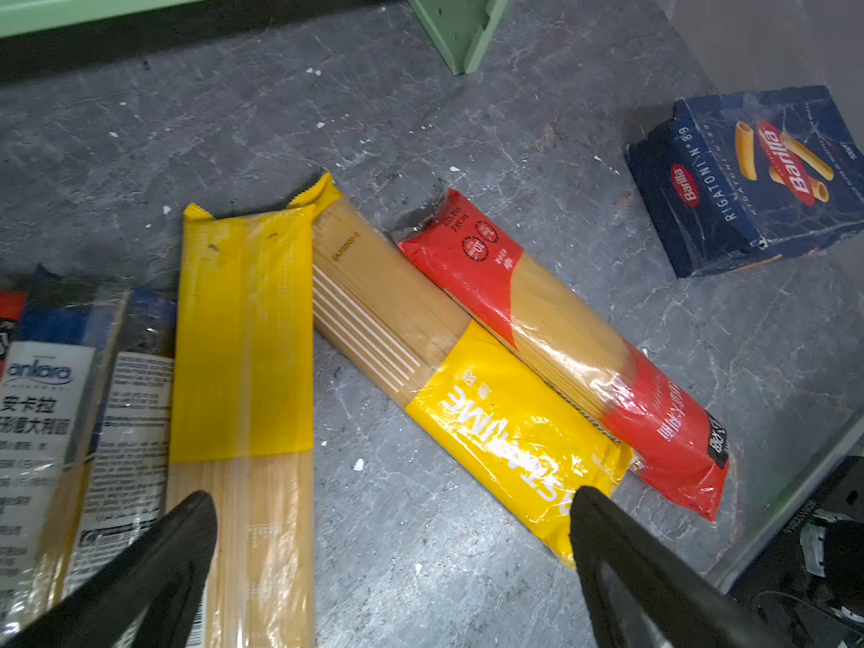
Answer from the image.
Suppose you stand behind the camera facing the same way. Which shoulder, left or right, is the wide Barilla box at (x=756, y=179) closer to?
Right.
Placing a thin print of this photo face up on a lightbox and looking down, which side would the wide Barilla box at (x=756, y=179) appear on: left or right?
Right.
